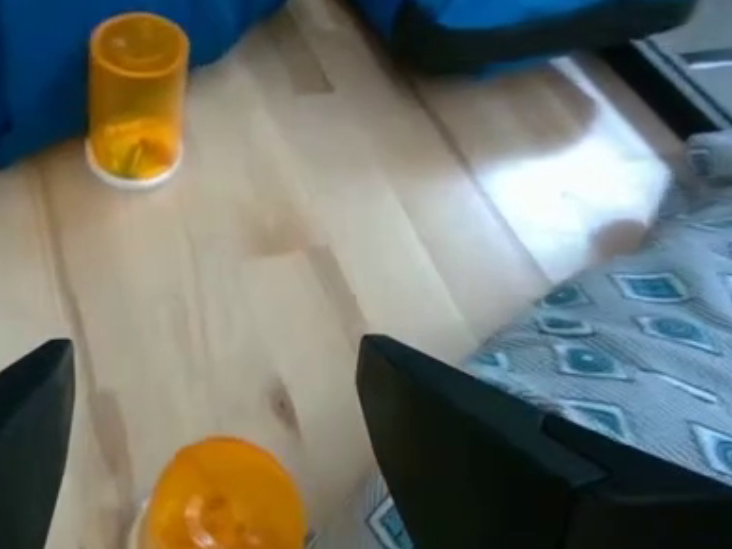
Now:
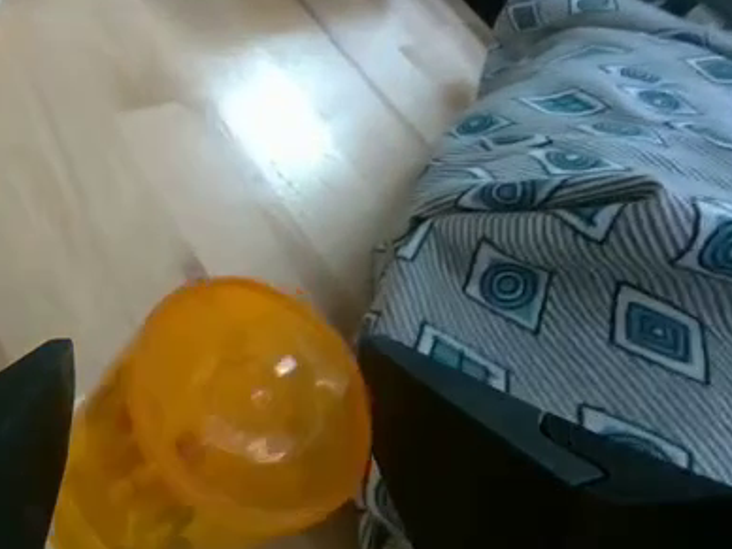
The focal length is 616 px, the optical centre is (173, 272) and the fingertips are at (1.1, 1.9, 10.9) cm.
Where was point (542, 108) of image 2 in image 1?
[628, 289]
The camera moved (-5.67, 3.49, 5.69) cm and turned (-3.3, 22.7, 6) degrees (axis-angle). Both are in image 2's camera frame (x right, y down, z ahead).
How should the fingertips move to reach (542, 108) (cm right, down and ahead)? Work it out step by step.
In image 1: (628, 289)
Lens distortion: small
Without the rotation = (628, 289) rotated by (3.3, -22.7, -6) degrees = (322, 225)
Shift in x = 322 - 542 = -220 px
Pixels from centre = 322 - 173 = 149 px
Depth = (focal length * move right - pixels from centre * move ahead) / shift = (616 * (-5.67) - 149 * 5.69) / (-220) = (-3492.72 - 847.81) / (-220) = -4340.53 / (-220) = 19.7 cm
Right of the camera ≈ 12.0 cm
Down from the camera ≈ -5.3 cm
From the fingertips = (right, down, depth) - fingertips = (12.0, -5.3, 19.7) - (1.1, 1.9, 10.9) = (10.9, -7.2, 8.8) cm
If I closed now, would that point be between the fingertips? no
